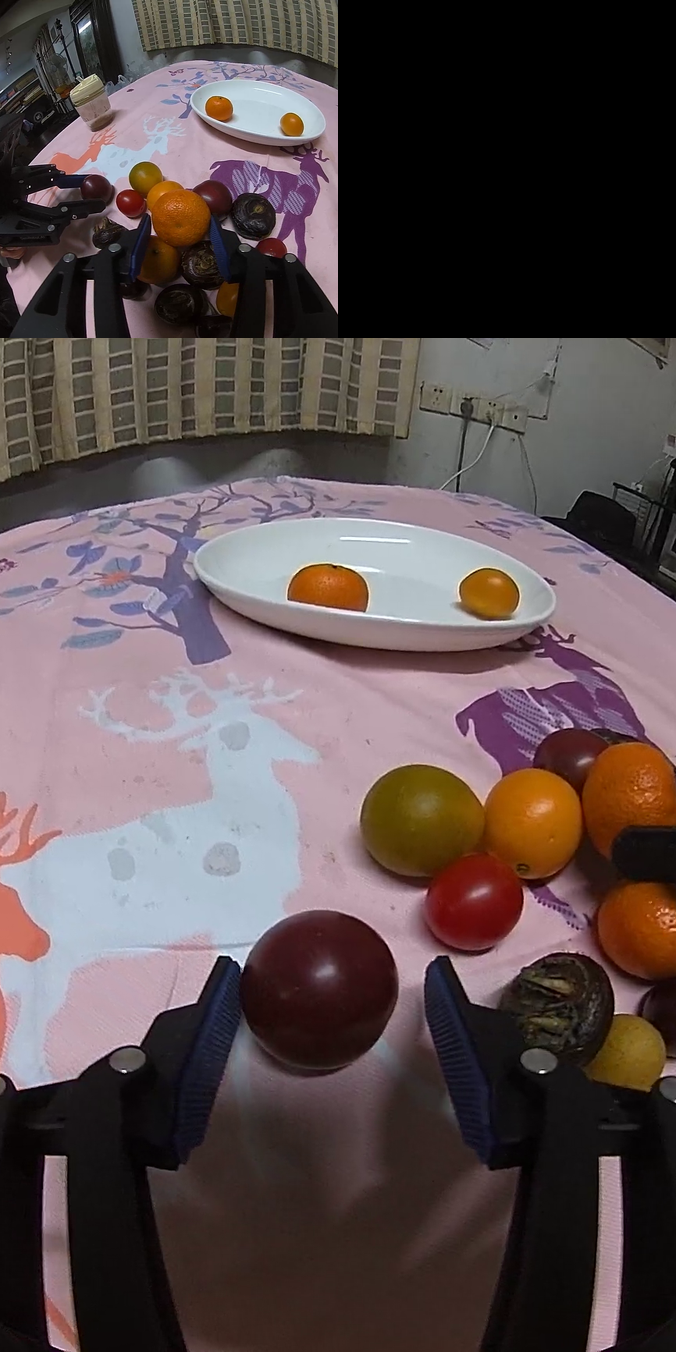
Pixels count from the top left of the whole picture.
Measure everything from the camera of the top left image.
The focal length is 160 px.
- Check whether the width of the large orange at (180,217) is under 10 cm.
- yes
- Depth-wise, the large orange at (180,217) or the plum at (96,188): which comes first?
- the large orange
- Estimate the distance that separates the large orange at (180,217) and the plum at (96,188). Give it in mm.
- roughly 117 mm
